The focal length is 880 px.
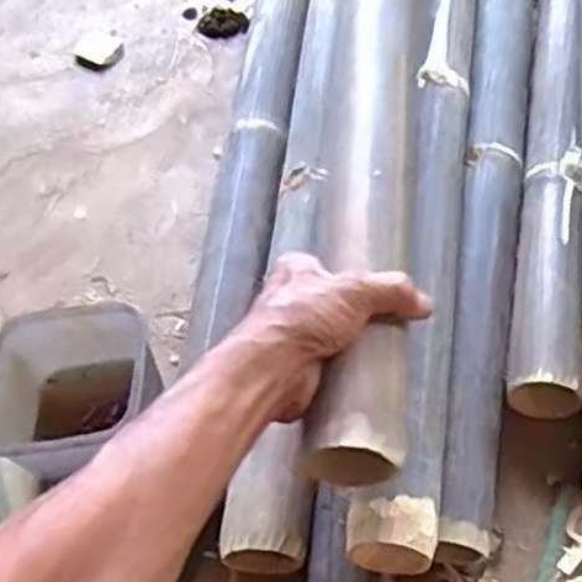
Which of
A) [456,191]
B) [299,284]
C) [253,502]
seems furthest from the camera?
[456,191]

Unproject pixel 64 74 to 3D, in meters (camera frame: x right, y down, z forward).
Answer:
(-0.254, -0.245, 1.027)

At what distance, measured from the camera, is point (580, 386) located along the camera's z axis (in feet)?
2.160

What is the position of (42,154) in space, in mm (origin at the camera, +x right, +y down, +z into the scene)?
(-260, -144, 964)

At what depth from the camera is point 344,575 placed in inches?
23.36

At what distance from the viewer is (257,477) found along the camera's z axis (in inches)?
24.91

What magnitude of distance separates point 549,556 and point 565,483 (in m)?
0.059

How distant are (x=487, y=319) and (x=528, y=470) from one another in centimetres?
12.3

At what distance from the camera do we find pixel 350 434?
0.484m

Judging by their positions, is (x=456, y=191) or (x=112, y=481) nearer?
(x=112, y=481)

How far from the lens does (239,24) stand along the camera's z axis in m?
1.017

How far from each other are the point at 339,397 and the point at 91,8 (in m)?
0.760

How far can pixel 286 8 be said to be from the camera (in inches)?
36.93

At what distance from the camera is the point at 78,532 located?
1.191ft

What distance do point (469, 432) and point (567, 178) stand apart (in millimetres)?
256

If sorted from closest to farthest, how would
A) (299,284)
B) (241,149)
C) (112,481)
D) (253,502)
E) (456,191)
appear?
(112,481)
(299,284)
(253,502)
(456,191)
(241,149)

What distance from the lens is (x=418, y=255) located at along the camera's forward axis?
67.8 centimetres

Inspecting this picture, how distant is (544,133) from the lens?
801 mm

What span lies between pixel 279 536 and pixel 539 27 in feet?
1.953

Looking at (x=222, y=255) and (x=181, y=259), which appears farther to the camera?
(x=181, y=259)

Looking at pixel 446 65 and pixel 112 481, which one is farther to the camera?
pixel 446 65

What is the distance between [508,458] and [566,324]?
11.5 centimetres

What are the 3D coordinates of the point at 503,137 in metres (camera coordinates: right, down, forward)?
(0.195, -0.141, 0.794)
